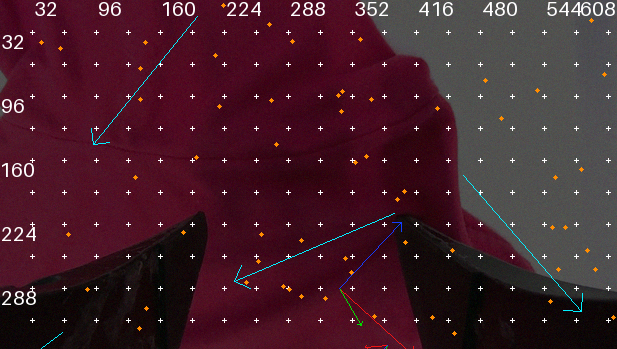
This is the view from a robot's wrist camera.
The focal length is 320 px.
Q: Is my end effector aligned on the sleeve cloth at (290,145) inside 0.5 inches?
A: no
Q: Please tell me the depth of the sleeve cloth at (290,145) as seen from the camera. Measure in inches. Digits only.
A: 5.9
